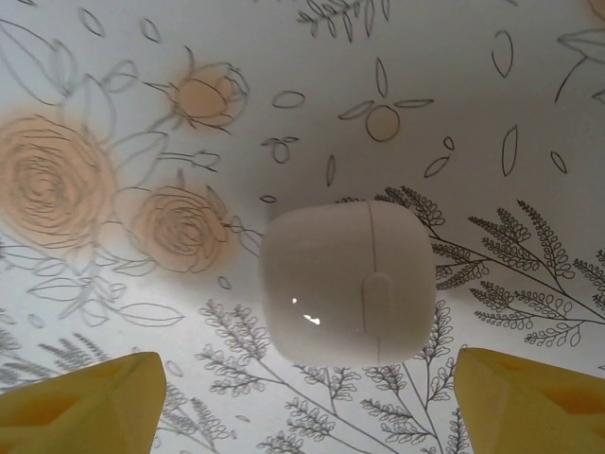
end effector to the charging case at (348,282) axial: 6 mm
the charging case at (348,282) alignment move from the gripper's centerline: 9 mm to the right, then 22 mm up
